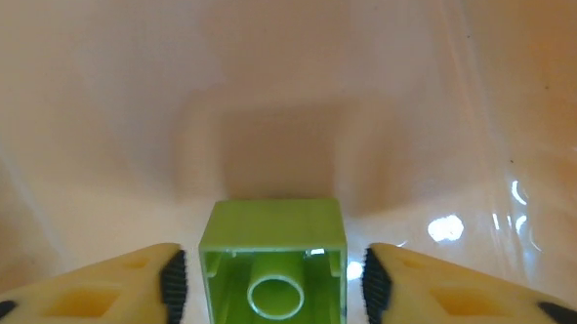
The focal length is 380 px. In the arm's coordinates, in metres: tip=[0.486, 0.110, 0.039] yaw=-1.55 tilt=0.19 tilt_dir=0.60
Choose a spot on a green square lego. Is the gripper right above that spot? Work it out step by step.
Green square lego: pixel (272, 254)
Where the gripper would land: (274, 260)
Gap right in the image ≈ 0.000 m
Gap up in the image ≈ 0.005 m
Image right, in the arm's axes = (cos(yaw), sin(yaw)) = (cos(-1.55), sin(-1.55)) = (0.021, -1.000)
Image up, in the arm's axes = (-sin(yaw), cos(yaw)) = (1.000, 0.021)
Move = gap right * image right + gap up * image up = 0.000 * (0.021, -1.000) + 0.005 * (1.000, 0.021) = (0.005, 0.000) m
Goal = tip + move = (0.486, 0.110) + (0.005, 0.000) = (0.491, 0.110) m
Distance to move = sqrt(0.005^2 + 0.000^2) = 0.005 m
Lined up (within 0.02 m)? 0.005 < 0.02, so yes
